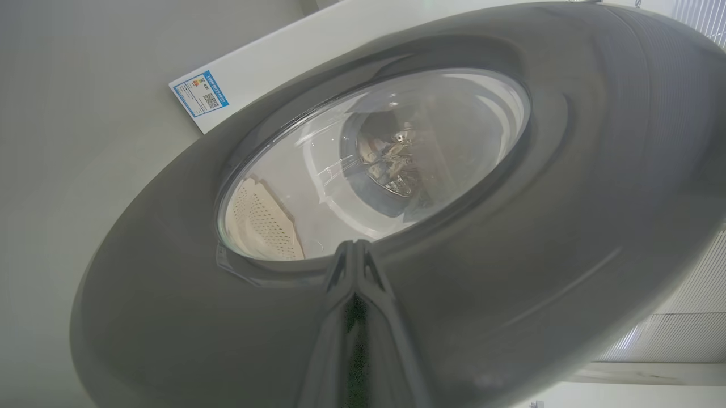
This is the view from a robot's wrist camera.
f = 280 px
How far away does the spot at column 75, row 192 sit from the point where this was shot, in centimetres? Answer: 39.8 centimetres.
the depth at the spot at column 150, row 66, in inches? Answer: 20.6 inches.
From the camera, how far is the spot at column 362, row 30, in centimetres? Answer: 38.8 centimetres.
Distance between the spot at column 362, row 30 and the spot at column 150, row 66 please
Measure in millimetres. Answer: 437 millimetres.
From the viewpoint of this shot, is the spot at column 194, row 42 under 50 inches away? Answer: Yes.
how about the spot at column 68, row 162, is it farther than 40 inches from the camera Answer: No.
